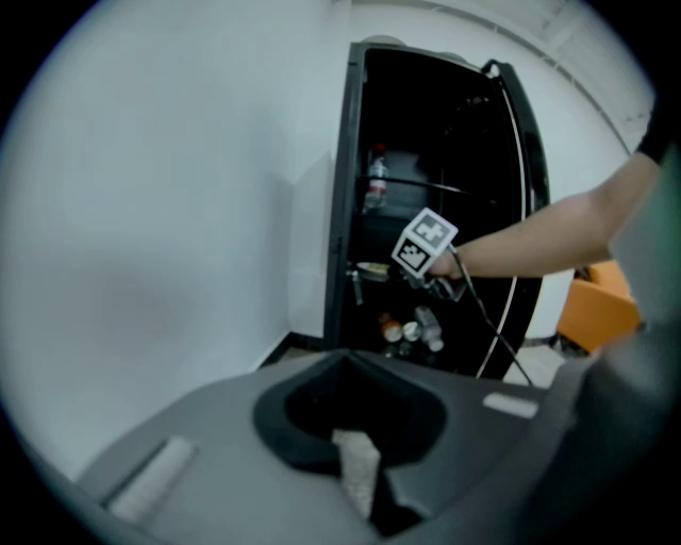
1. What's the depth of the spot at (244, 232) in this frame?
39.2 centimetres
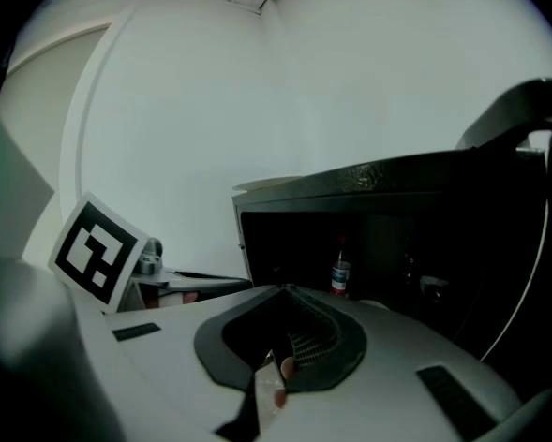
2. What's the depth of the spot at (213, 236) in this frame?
53.5 centimetres
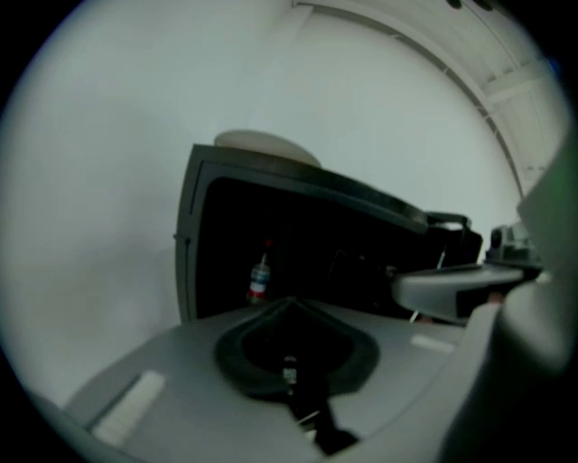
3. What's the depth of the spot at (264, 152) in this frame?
12.2 centimetres
